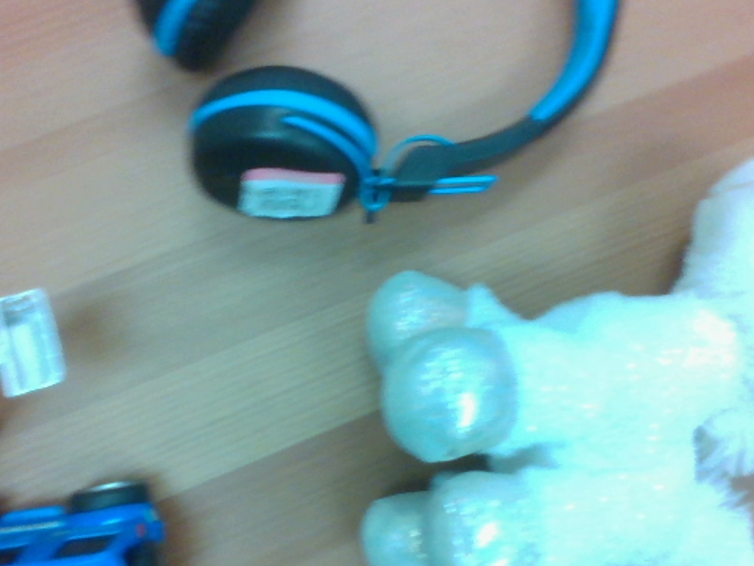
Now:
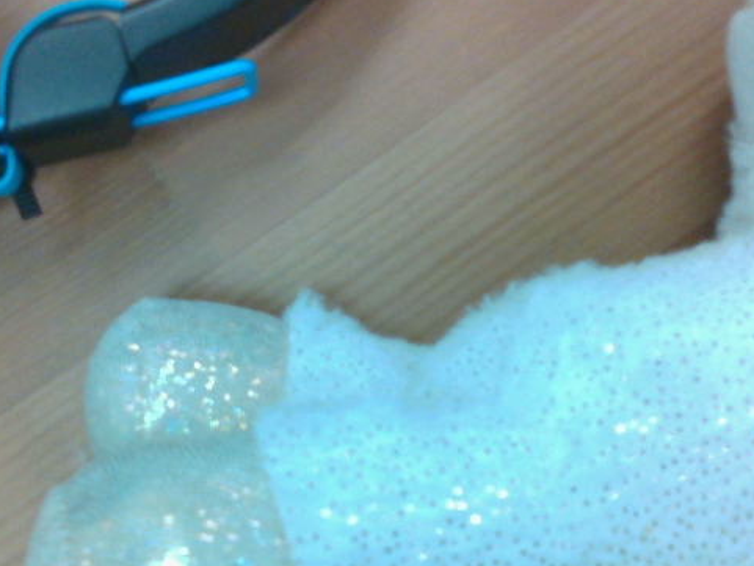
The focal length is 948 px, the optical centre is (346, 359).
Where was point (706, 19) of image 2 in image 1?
[688, 197]
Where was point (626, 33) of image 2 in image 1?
[645, 196]
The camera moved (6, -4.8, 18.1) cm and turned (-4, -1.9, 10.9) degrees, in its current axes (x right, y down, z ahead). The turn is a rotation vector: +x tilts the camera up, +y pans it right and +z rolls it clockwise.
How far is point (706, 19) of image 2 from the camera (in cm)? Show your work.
In image 1: (688, 197)
Lens distortion: small
Without the rotation = (688, 197) rotated by (4, 1.9, -10.9) degrees = (685, 59)
Disparity in y = 59 − 19 = 40 px
Pixels from centre = 59 − 359 = -300 px
Depth = (focal length × move down − pixels from centre × move ahead) / disparity = (948 × (-4.8) − (-300) × 18.1) / 40 = (-4550.4 − (-5430)) / 40 = 879.6 / 40 = 22.0 cm
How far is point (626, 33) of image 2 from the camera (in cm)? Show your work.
In image 1: (645, 196)
Lens distortion: small
Without the rotation = (645, 196) rotated by (4, 1.9, -10.9) degrees = (641, 67)
Disparity in y = 67 − 33 = 34 px
Pixels from centre = 67 − 359 = -292 px
Depth = (focal length × move down − pixels from centre × move ahead) / disparity = (948 × (-4.8) − (-292) × 18.1) / 34 = (-4550.4 − (-5285.2)) / 34 = 734.8 / 34 = 21.6 cm
